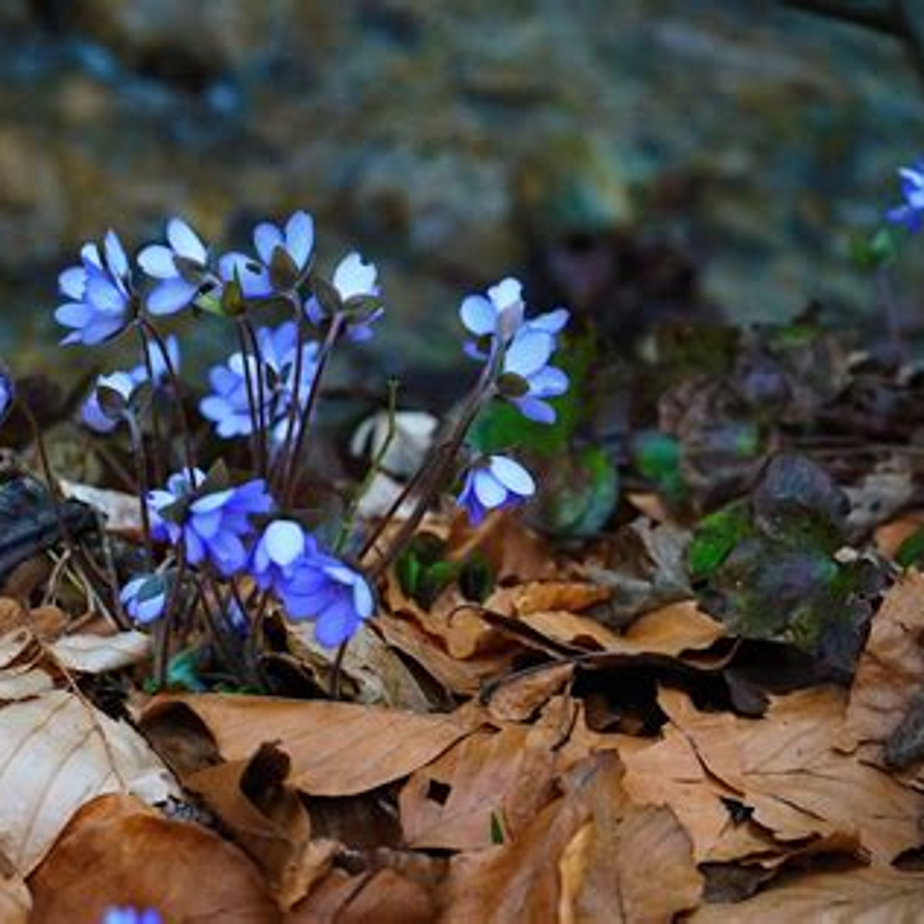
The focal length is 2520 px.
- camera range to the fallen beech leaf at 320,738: 645 millimeters
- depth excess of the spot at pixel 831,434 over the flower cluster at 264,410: 235 millimeters
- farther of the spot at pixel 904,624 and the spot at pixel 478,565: The spot at pixel 478,565
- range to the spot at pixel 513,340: 652 millimeters
